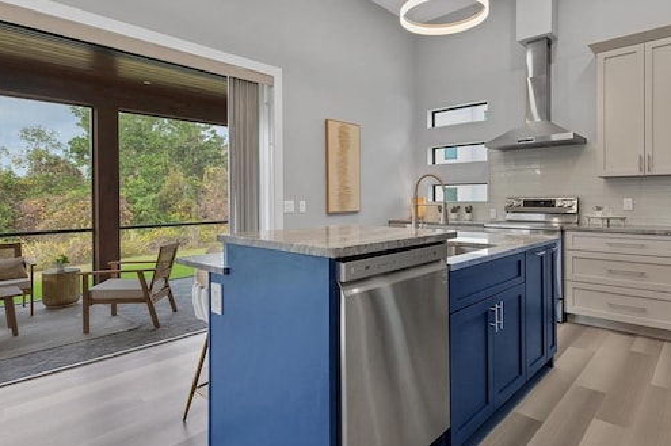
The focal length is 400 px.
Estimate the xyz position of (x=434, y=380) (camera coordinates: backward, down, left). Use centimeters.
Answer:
(-156, 62, -40)

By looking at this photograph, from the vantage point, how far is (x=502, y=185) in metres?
4.56

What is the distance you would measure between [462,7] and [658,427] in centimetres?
469

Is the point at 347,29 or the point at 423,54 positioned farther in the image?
the point at 423,54

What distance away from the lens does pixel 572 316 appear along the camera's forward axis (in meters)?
3.63

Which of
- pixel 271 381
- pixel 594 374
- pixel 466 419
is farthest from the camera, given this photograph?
pixel 594 374

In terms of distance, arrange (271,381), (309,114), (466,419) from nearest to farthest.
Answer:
(271,381) → (466,419) → (309,114)

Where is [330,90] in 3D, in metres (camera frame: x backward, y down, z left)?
(-4.23, -1.43, 0.04)

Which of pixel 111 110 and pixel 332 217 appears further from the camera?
pixel 111 110

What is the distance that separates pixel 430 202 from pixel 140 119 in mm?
5037

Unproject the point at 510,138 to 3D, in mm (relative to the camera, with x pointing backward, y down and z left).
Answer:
(-4034, -891, -1855)

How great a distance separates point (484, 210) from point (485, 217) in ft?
0.28

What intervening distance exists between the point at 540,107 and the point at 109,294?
15.3 ft

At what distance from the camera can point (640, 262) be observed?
124 inches

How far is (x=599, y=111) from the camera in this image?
3524 mm

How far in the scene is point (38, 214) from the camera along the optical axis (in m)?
5.66

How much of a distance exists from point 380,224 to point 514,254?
2797 millimetres

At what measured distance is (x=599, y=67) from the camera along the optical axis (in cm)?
350

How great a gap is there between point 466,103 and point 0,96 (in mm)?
5814

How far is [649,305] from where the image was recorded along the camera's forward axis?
3.12m

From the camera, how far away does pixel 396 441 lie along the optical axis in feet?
4.63

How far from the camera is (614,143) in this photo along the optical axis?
3.46m

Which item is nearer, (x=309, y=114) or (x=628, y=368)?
(x=628, y=368)
